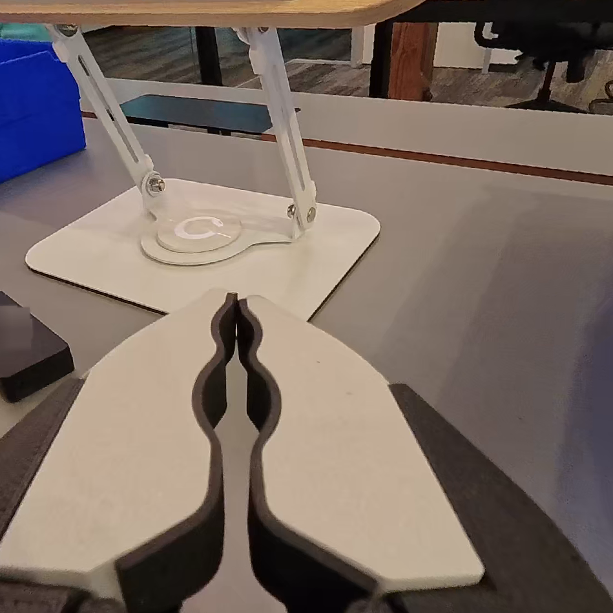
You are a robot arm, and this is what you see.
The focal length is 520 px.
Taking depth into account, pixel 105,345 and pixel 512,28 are 2.467m apart.
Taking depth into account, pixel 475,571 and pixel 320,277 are 0.269m apart.
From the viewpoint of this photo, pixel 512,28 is 2.281m away.
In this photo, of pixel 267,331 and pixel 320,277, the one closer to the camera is pixel 267,331.
